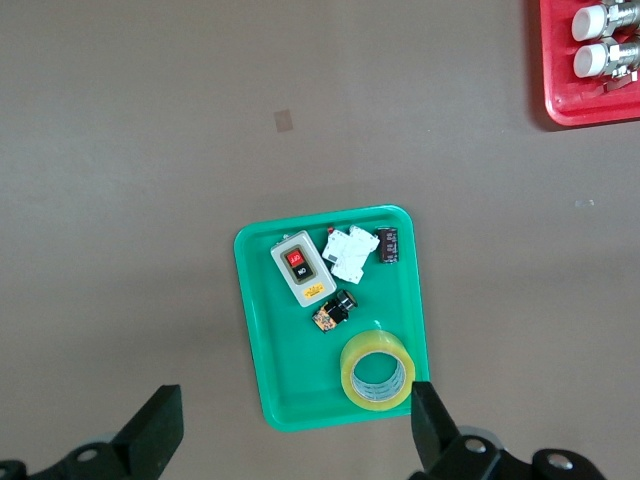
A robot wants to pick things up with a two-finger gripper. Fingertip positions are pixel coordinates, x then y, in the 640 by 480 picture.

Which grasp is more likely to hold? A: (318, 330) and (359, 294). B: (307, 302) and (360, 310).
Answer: A

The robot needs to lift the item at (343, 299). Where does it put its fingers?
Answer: [[312, 322], [355, 290]]

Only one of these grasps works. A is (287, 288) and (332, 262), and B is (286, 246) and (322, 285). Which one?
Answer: A

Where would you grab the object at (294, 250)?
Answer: [[281, 278], [327, 252]]

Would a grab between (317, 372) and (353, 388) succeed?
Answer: No

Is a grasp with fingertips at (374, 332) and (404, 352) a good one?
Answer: No

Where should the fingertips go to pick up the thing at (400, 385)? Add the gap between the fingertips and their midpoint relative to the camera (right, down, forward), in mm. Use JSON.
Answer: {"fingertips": [[335, 378], [360, 370]], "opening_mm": 41, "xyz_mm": [38, 203, 605]}

